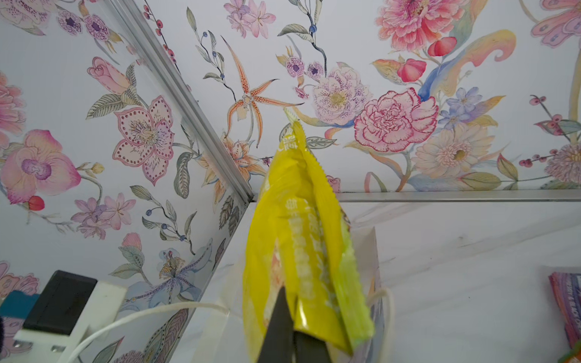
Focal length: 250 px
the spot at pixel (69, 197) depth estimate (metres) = 0.421
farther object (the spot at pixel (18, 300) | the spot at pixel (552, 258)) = spot at pixel (552, 258)
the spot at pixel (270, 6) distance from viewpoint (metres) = 0.410
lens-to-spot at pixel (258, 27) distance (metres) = 0.440
